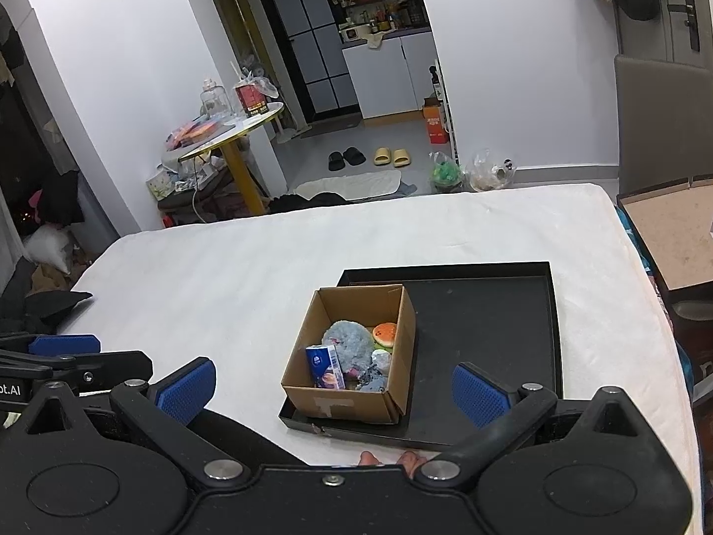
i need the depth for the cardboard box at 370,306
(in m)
Approximately 0.588 metres.
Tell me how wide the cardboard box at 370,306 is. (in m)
Approximately 0.168 metres.
